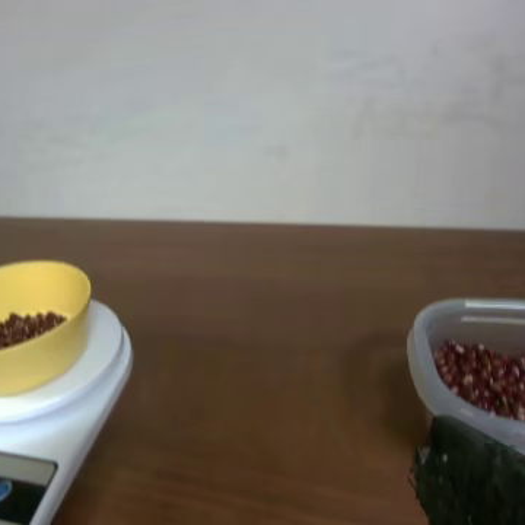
**What distance separates the pale yellow bowl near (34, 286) from the camera? [cm]**
38.8 cm

**How far is the white scale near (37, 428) beyond where the jaws currently end, along the gripper axis? [cm]**
16.4 cm

**From the wrist camera, does the pale yellow bowl show up left or right of the gripper?**
left

**Would the gripper have to move left or right to meet the white scale?**
left

